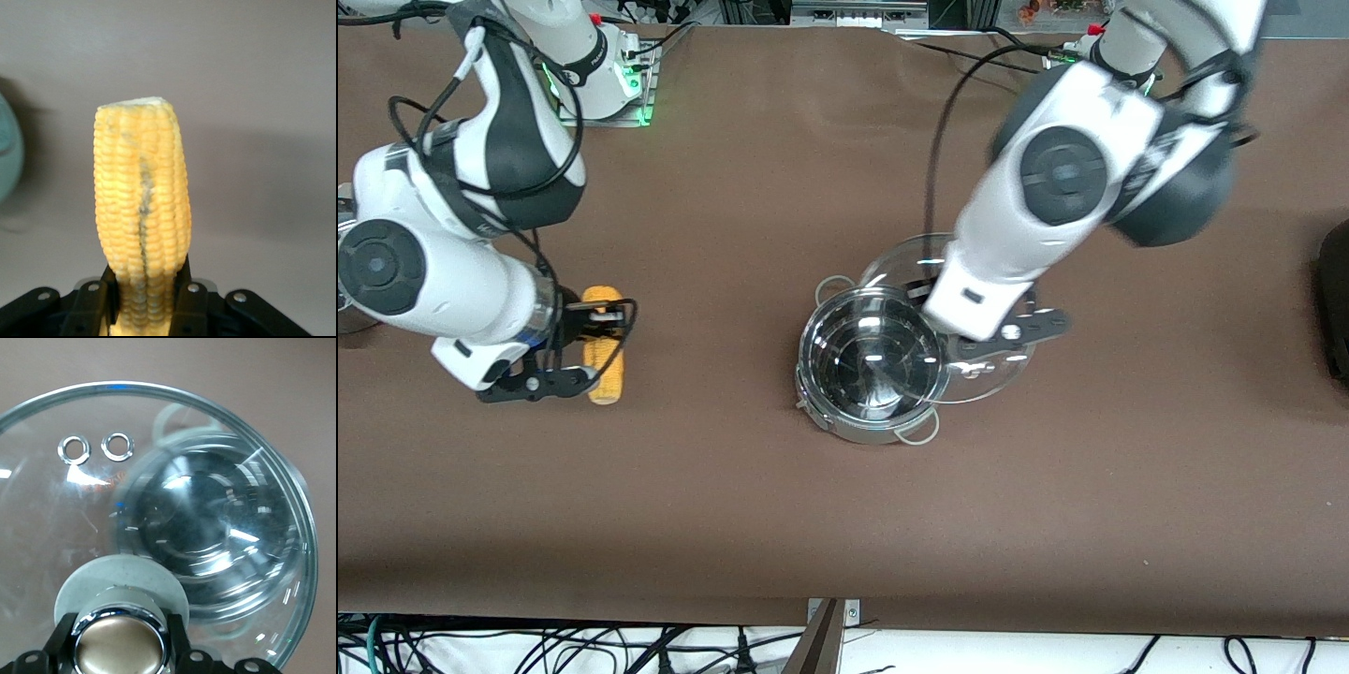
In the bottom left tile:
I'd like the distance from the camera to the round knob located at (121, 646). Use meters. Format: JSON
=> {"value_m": 0.131}
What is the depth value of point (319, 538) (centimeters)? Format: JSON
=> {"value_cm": 52.8}
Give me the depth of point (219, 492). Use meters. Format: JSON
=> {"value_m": 0.205}
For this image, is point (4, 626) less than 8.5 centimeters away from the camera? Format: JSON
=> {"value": false}
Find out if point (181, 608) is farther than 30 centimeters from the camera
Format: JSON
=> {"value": false}
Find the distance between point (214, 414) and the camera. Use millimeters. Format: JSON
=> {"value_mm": 183}
